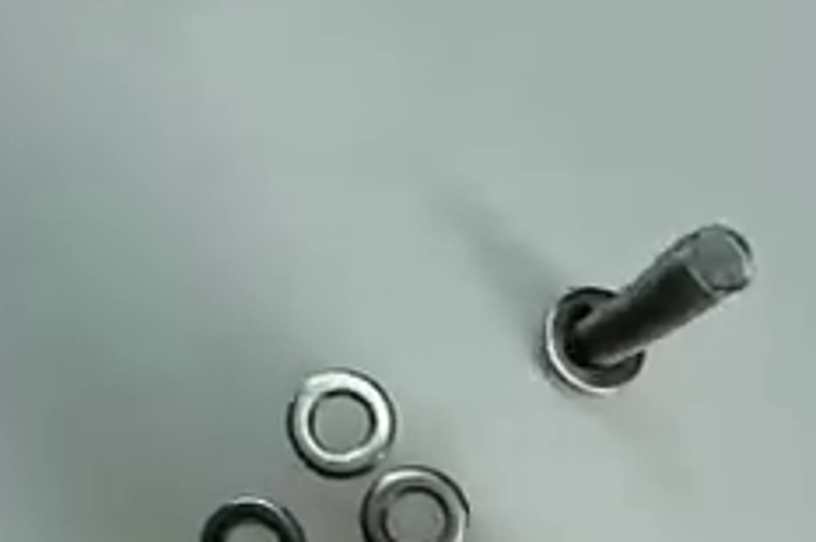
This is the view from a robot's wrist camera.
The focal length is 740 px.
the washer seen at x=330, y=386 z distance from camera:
137 mm.
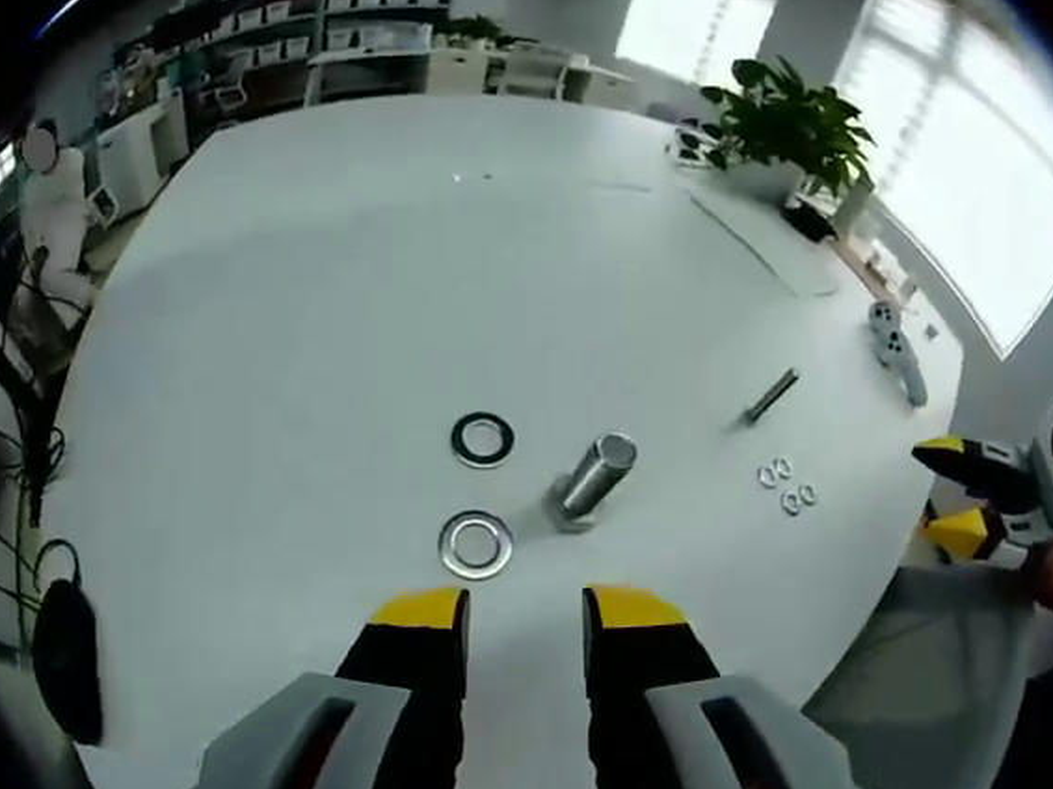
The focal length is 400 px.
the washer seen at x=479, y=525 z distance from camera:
200 mm.
